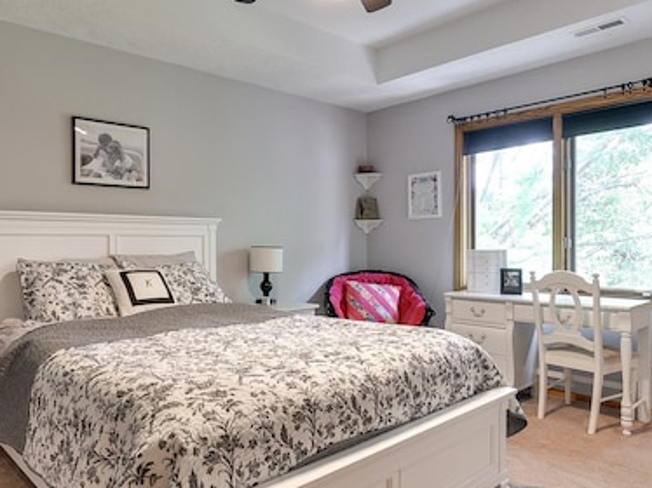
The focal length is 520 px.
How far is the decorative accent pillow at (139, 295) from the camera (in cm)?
293.8
